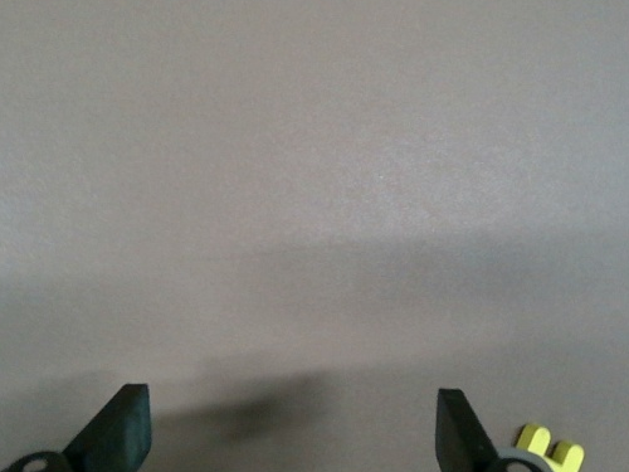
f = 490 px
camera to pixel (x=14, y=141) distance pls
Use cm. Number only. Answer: 18.4
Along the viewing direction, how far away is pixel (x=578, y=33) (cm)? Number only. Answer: 23.8
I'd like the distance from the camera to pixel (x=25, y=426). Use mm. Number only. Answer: 183
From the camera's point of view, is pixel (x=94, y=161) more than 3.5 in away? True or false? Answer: True.
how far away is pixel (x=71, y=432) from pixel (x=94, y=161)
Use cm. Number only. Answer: 10.3
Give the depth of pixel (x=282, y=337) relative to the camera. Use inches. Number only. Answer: 8.0
